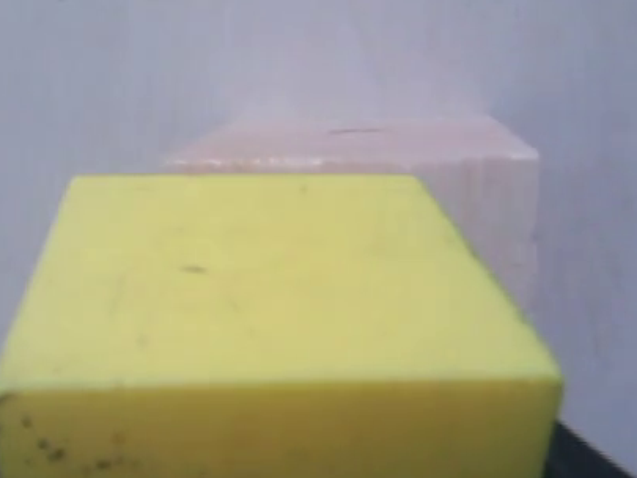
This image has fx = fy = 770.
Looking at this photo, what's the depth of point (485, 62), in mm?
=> I'd say 226 mm.
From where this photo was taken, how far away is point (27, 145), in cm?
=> The depth is 24.2 cm.
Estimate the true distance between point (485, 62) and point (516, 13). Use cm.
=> Close to 1.5 cm.
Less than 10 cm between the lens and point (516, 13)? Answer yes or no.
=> No.
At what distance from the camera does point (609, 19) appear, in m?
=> Point (609, 19) sits about 0.221 m away.
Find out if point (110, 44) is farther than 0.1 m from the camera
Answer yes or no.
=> Yes.
